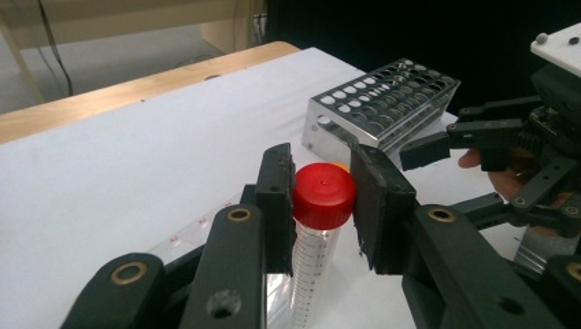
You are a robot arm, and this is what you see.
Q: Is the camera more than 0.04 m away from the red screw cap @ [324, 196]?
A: yes
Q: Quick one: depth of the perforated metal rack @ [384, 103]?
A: 0.381 m
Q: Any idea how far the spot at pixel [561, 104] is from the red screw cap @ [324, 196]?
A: 0.199 m
